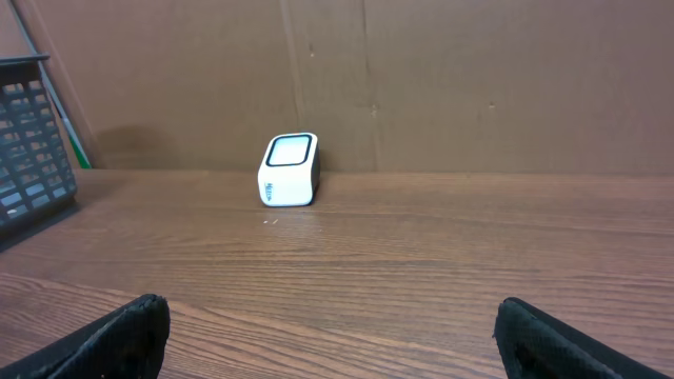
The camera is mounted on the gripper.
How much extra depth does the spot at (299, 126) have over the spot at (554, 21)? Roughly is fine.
About 0.21 m.
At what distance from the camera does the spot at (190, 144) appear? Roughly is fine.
About 0.79 m.
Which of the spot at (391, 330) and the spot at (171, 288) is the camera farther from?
The spot at (171, 288).
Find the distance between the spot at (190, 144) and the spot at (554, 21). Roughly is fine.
About 0.73 m.
